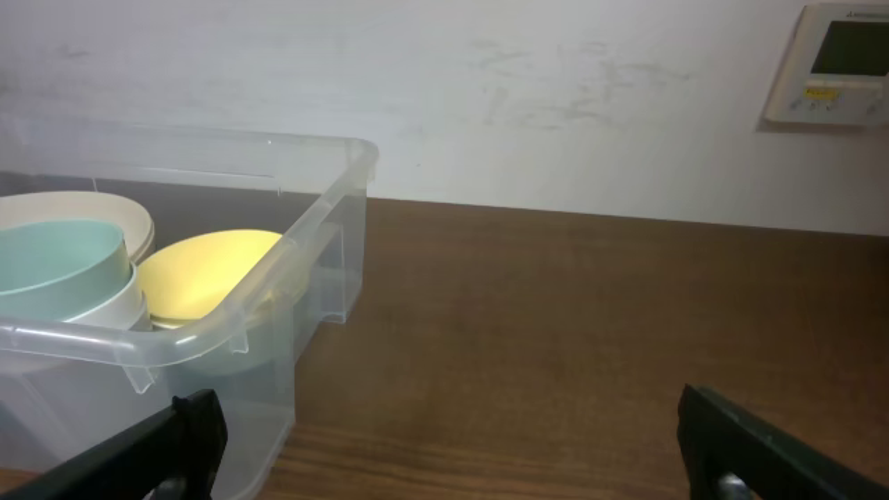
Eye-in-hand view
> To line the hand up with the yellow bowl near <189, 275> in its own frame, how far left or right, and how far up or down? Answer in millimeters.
Move the gripper 199 millimeters to the left and 95 millimeters down.
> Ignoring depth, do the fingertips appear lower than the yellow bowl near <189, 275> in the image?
Yes.
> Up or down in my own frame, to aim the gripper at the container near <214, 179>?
For pointing at the container near <214, 179>, the required vertical shift in the gripper frame is down.
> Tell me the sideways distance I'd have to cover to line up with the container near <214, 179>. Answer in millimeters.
Roughly 216 millimeters to the left.
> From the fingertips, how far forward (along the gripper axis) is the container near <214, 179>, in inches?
Looks like 13.3 inches.
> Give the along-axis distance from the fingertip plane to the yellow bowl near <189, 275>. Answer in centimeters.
Roughly 23.9 centimeters.
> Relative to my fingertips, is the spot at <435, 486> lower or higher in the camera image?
The spot at <435, 486> is lower in the camera image.
